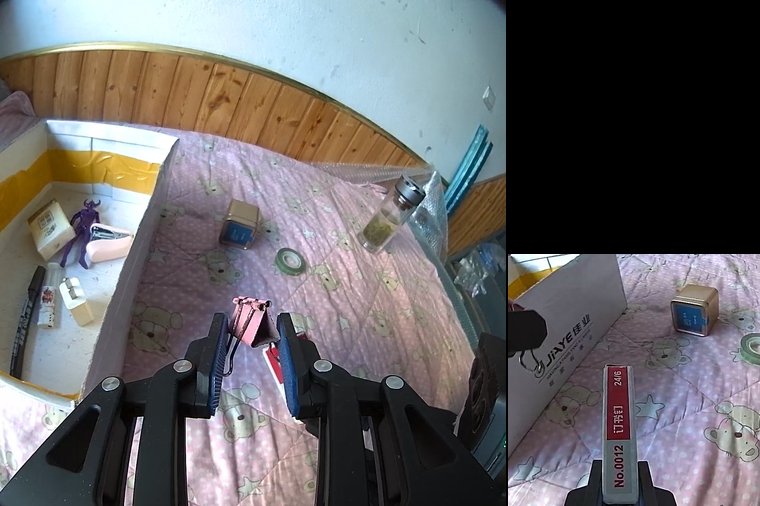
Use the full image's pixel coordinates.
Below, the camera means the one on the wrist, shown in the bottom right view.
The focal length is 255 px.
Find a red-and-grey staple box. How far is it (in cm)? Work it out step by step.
Location: (618, 428)
Endpoints: (602, 438), (636, 437)
Span in pixels = sqrt((636 - 602)**2 + (438 - 437)**2) = 34 px
True span ~ 1.4 cm
Distance from the camera = focal length * true span / span in pixels = 255 * 1.4 / 34 = 10.5 cm
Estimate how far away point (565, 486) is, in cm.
20.6
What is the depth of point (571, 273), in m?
0.25
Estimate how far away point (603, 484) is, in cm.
9.5
